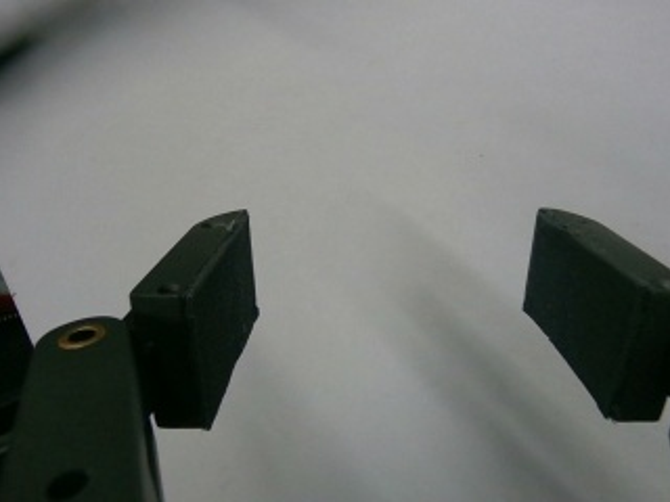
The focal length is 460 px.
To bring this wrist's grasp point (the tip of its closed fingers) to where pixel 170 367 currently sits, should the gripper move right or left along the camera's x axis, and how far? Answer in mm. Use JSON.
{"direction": "left", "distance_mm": 41}

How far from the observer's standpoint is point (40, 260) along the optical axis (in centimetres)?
23.2

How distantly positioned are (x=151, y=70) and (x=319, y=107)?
5.16 inches

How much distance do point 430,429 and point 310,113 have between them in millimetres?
155

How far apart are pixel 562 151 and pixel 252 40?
190 millimetres

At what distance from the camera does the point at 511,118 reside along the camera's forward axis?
185 millimetres

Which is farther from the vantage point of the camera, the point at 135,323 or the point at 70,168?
the point at 70,168

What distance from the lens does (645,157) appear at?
6.18 inches

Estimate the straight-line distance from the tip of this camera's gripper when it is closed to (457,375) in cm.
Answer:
5.1

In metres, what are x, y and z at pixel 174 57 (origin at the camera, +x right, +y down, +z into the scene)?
(-0.099, -0.120, 0.286)

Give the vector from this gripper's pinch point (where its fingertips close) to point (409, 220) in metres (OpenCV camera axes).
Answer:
(0.014, -0.018, 0.064)

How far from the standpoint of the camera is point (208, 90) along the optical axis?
0.259 m

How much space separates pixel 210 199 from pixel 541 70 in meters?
0.159

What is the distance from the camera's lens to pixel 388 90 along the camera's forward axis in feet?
0.705

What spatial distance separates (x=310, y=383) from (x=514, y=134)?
0.410 ft

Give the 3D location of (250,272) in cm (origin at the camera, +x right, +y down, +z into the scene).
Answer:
(-1.9, 0.5, 10.4)

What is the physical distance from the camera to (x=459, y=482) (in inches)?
5.00

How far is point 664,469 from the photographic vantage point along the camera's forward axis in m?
0.113

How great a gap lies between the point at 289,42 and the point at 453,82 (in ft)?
0.340

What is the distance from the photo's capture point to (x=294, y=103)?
231 mm

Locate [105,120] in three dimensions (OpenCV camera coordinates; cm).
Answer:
(-13.5, -7.8, 27.6)

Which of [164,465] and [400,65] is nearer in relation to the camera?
[164,465]

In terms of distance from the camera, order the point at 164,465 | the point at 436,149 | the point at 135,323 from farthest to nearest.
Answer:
the point at 436,149
the point at 164,465
the point at 135,323

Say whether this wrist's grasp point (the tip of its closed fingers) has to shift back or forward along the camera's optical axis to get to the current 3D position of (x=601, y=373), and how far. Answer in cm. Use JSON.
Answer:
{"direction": "back", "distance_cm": 3.4}

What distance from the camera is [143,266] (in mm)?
208

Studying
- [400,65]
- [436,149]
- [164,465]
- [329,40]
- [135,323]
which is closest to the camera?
[135,323]

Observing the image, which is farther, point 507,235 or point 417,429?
point 507,235
